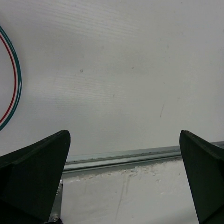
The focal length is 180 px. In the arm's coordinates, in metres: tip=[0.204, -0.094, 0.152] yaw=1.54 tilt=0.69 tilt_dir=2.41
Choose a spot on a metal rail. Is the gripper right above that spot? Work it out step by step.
Metal rail: at (167, 152)
Going straight down, the gripper lands at: (79, 91)
Offset right in the picture: about 0.186 m
Offset up in the picture: about -0.172 m
Picture right, in the arm's axes = (cos(yaw), sin(yaw)) = (cos(1.54), sin(1.54)) = (0.031, 1.000)
Picture up, in the arm's axes = (-sin(yaw), cos(yaw)) = (-1.000, 0.031)
Move = offset right * picture right + offset up * picture up = 0.186 * (0.031, 1.000) + (-0.172) * (-1.000, 0.031) = (0.178, 0.181) m
New position = tip + move = (0.204, -0.094) + (0.178, 0.181) = (0.382, 0.087) m
Length of the move = sqrt(0.178^2 + 0.181^2) = 0.254 m
Lined up (within 0.02 m)? 0.254 >= 0.02, so no
